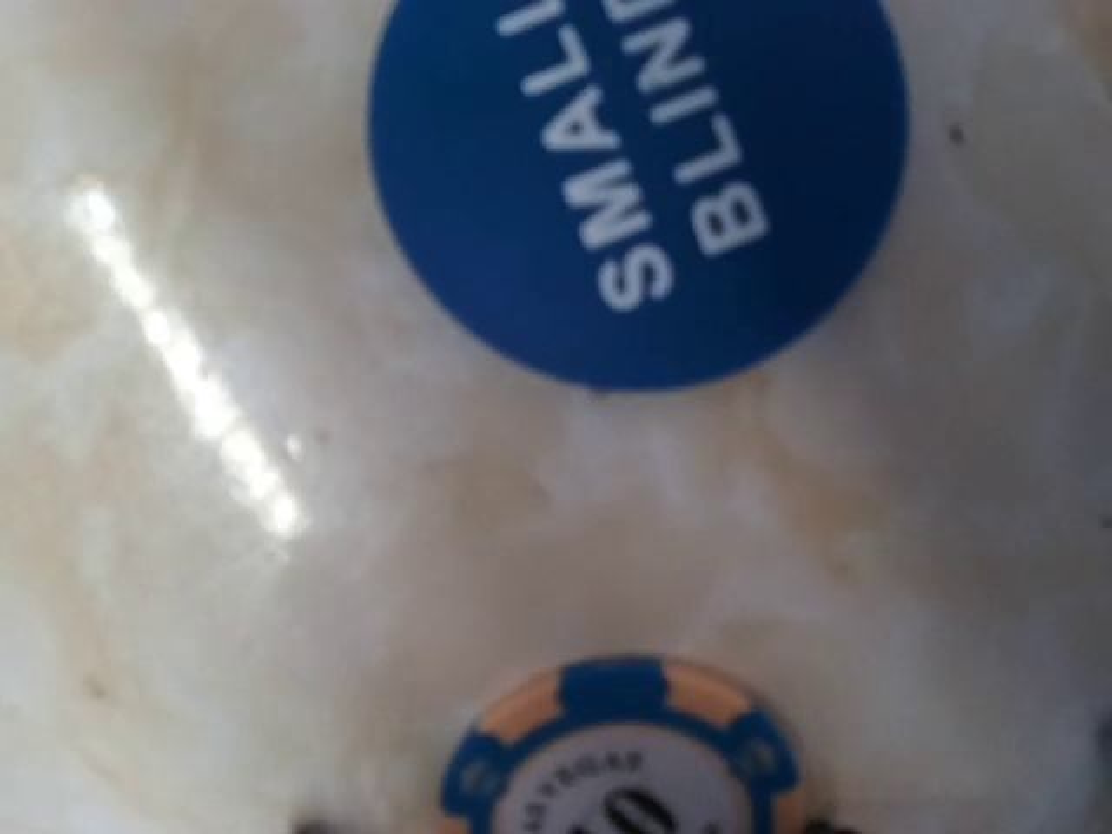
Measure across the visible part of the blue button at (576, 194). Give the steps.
Physical span ≈ 4.7 cm
Endpoints: (381, 194), (897, 194)
Span in pixels = 897 − 381 = 516 px
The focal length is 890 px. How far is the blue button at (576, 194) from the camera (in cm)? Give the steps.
Distance from the camera = focal length × physical span ÷ span in pixels = 890 × 4.7 ÷ 516 = 8.1 cm
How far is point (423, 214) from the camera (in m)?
0.078
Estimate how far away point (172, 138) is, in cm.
7.9
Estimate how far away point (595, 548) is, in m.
0.087
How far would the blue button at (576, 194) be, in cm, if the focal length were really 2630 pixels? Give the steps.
Distance from the camera = focal length × physical span ÷ span in pixels = 2630 × 4.7 ÷ 516 = 24.0 cm
